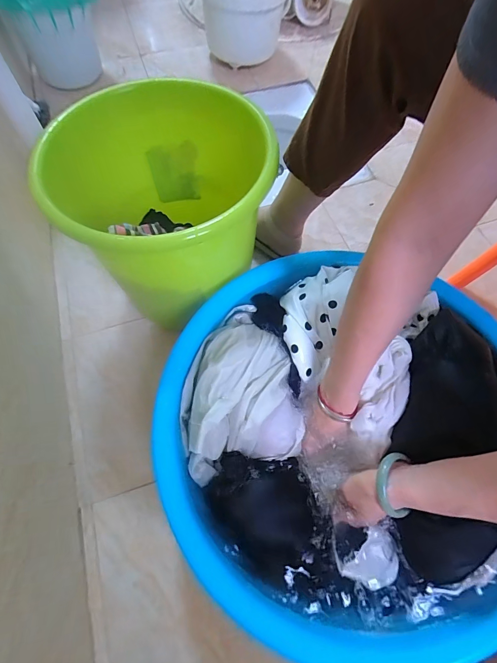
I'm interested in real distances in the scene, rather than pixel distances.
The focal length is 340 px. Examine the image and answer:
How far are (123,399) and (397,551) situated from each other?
1.503 feet

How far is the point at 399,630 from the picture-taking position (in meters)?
0.353

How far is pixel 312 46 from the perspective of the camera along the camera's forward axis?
1.089m

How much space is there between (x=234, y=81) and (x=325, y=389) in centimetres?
101.1

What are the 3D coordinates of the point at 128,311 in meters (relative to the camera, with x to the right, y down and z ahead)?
(-0.236, -0.039, 0.676)

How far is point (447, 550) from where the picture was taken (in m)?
0.365

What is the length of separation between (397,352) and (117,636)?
53.5 centimetres

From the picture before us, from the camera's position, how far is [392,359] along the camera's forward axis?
1.429 feet

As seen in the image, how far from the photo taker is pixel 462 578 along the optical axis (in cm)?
36.6

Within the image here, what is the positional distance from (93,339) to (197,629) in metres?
0.496

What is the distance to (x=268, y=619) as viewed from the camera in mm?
354

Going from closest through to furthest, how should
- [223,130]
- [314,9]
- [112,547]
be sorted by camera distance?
[112,547] < [223,130] < [314,9]

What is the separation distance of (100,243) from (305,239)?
49.8 centimetres

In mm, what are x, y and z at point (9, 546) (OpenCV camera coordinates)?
(-257, 231, 369)

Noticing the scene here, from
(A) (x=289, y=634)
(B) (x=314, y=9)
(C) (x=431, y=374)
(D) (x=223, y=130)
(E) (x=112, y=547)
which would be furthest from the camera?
(B) (x=314, y=9)

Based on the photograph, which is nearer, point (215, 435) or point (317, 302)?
point (215, 435)

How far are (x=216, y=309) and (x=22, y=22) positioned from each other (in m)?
0.889

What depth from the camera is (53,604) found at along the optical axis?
0.408 m

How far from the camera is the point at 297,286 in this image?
1.665 ft

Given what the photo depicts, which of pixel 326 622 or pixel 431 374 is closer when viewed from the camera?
pixel 326 622

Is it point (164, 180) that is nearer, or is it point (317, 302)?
point (317, 302)

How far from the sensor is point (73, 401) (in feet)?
1.989

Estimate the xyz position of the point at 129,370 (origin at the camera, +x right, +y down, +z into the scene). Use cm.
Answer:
(-21.7, 7.1, 62.5)
